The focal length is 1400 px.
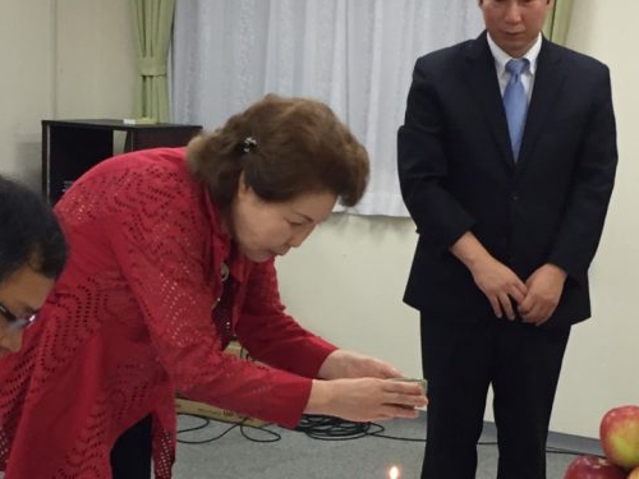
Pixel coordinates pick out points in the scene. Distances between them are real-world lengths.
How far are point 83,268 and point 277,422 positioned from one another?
385 mm

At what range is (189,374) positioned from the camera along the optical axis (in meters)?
1.98

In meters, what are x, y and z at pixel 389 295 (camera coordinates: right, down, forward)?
(0.29, 0.24, 5.92)

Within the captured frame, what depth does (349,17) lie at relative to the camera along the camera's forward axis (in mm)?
5896

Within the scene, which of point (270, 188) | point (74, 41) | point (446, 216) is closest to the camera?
point (270, 188)

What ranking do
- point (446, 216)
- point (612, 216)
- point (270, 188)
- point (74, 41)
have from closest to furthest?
point (270, 188), point (446, 216), point (612, 216), point (74, 41)

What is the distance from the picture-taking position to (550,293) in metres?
3.24

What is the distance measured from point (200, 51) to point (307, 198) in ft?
14.7

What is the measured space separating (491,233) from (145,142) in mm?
2809

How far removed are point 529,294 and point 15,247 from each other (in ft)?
6.61

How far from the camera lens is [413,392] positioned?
2.01 meters

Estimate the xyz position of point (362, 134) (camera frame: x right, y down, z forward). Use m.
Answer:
(0.18, -0.44, 5.91)

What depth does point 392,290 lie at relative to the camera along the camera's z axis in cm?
590

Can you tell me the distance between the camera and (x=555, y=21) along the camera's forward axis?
17.3 feet

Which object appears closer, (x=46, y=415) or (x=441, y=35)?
(x=46, y=415)

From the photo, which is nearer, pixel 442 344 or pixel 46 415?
pixel 46 415

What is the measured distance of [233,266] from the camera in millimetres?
2208

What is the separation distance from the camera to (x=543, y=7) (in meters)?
3.34

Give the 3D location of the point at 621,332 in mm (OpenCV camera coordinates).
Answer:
(1150, 356, 5350)

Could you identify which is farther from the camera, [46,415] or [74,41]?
[74,41]

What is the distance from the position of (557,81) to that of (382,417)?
157 cm

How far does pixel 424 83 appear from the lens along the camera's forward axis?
340 centimetres

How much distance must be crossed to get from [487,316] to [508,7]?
0.72 metres
